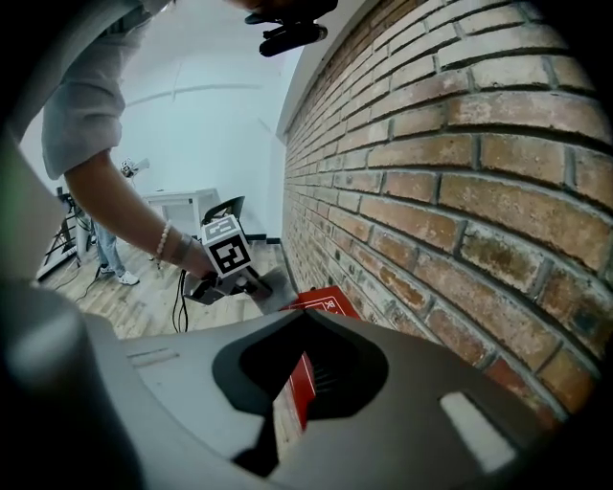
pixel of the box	(x=315, y=304)
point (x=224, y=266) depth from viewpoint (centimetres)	21.4
